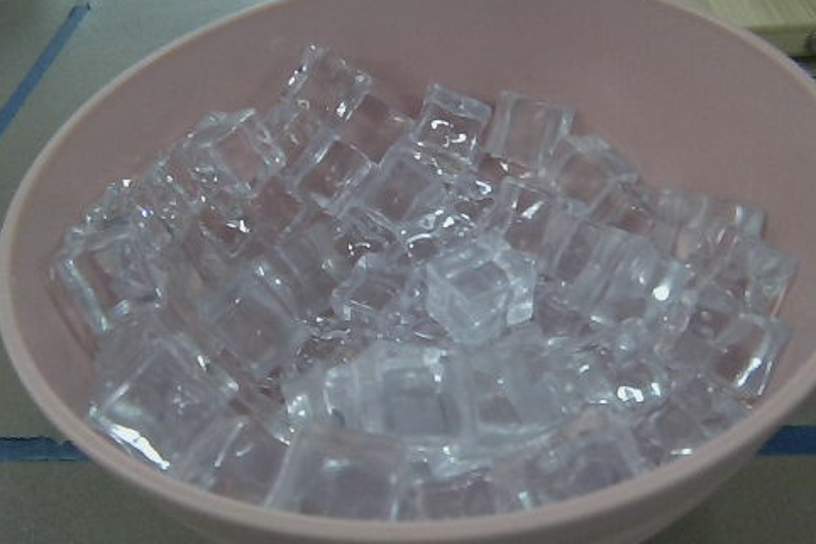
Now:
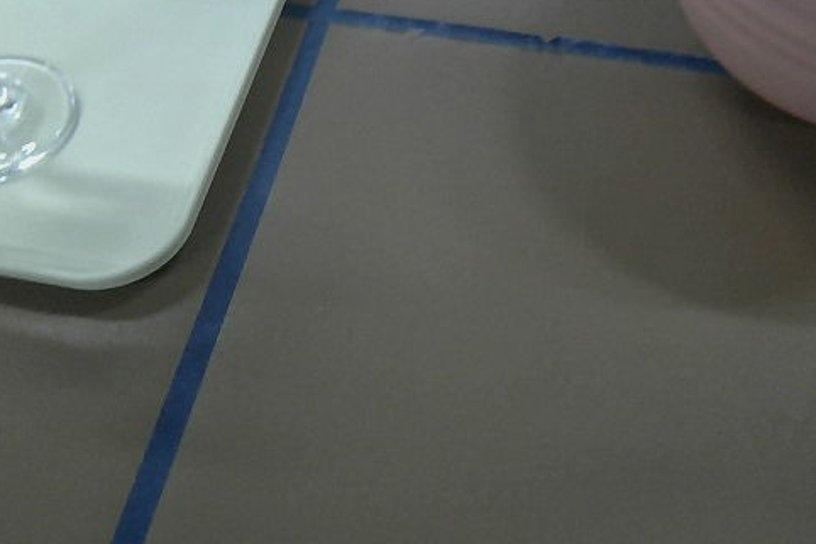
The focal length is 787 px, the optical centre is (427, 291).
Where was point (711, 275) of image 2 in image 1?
out of view
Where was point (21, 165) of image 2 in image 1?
out of view
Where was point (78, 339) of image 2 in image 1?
out of view
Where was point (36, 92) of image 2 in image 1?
out of view
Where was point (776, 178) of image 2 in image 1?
out of view
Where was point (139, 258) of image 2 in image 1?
out of view
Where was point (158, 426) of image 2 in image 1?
out of view
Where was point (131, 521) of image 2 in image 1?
out of view
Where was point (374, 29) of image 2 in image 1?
out of view
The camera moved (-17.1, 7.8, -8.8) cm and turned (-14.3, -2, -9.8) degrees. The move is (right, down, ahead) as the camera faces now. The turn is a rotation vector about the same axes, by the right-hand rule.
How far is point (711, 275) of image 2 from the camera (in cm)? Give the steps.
Same point in image 1: out of view, so can't triangulate
Depth ≈ 29.1 cm
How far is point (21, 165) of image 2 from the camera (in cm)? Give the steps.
Same point in image 1: out of view, so can't triangulate
Depth ≈ 31.2 cm
